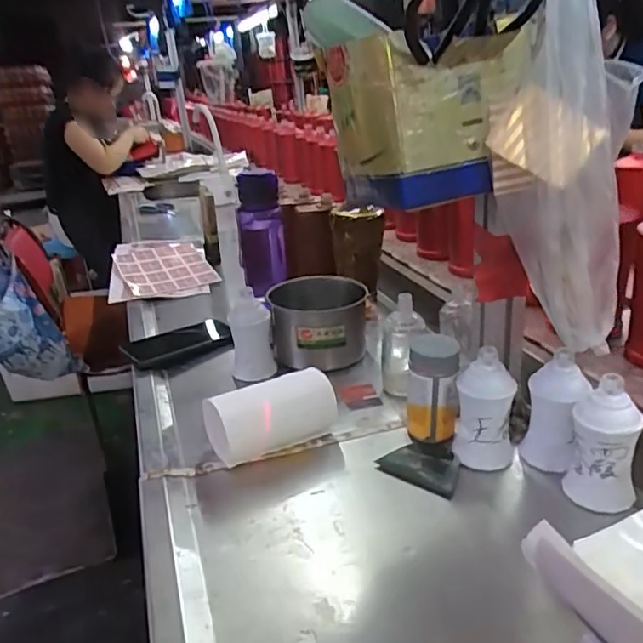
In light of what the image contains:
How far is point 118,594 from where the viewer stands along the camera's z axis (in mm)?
1172

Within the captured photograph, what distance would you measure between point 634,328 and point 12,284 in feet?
3.911

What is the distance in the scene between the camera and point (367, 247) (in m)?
0.984

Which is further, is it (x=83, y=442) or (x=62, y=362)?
(x=83, y=442)

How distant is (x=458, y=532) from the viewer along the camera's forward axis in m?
0.608

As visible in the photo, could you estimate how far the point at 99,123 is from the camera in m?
2.316

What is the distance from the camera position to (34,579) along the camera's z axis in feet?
4.093

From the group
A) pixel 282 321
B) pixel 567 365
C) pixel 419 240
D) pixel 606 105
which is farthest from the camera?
pixel 419 240

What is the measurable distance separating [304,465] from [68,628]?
81.6cm

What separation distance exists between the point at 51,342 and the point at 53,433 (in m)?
0.657

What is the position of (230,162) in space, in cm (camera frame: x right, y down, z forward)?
(-36.0, -63.3, 233.7)

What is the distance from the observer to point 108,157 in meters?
2.338

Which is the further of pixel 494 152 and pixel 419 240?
pixel 419 240

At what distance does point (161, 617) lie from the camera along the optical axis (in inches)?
17.70

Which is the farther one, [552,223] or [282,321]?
[282,321]

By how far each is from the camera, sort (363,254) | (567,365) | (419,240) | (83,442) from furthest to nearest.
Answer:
(83,442), (419,240), (363,254), (567,365)

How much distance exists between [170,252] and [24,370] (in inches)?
18.21

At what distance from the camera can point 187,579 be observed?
1.546 feet

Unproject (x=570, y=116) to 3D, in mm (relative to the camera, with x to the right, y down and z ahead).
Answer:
(196, -162, 464)

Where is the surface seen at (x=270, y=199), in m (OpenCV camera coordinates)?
(-0.081, -0.195, 0.941)

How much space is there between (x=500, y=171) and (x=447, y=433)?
0.278m

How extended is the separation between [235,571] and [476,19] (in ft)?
1.517

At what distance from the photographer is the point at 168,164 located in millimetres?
2341
